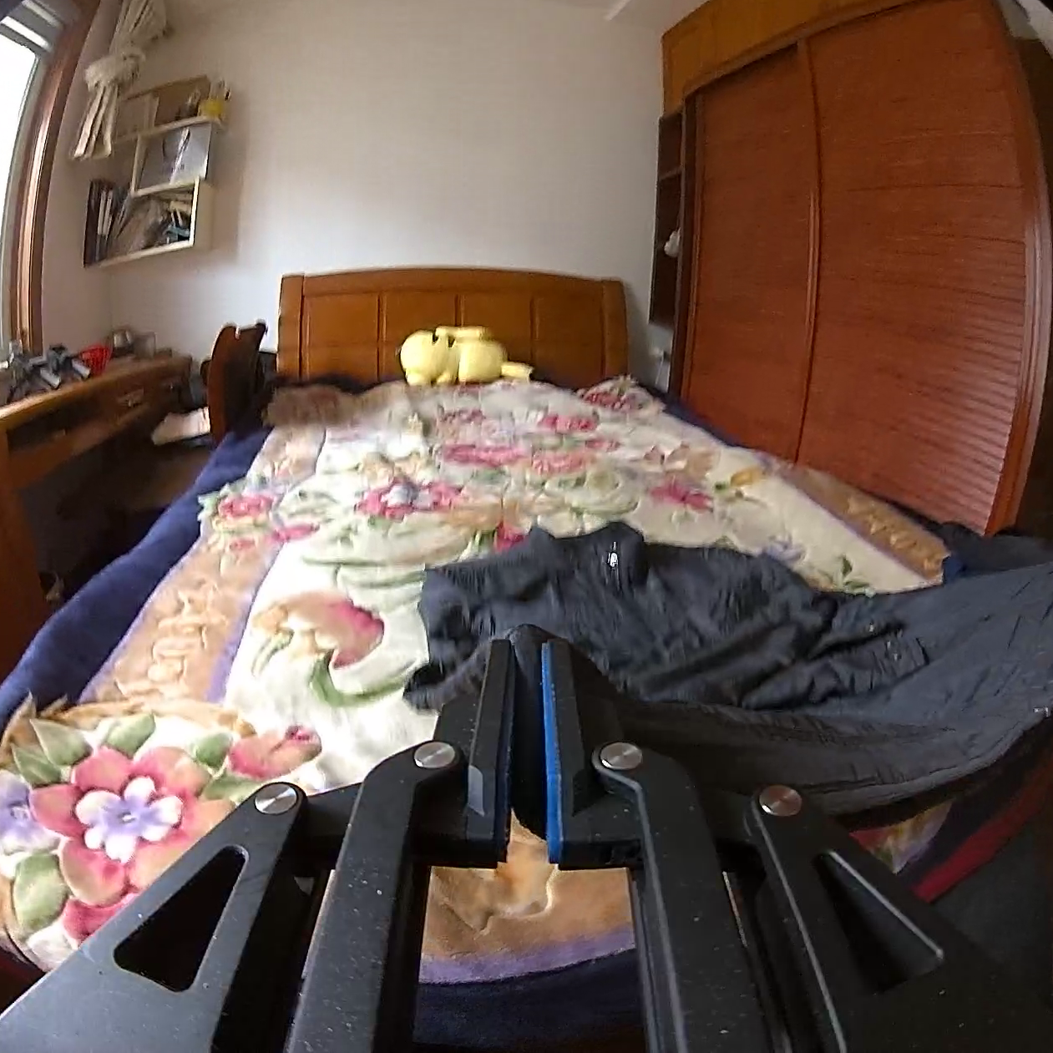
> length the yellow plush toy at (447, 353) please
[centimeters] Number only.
36.3
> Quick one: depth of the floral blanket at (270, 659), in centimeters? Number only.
47.7
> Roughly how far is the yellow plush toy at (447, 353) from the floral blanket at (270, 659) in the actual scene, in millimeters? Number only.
1394
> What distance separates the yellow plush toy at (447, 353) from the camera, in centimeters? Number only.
166.6
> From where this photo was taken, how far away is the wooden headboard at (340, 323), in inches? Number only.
69.7
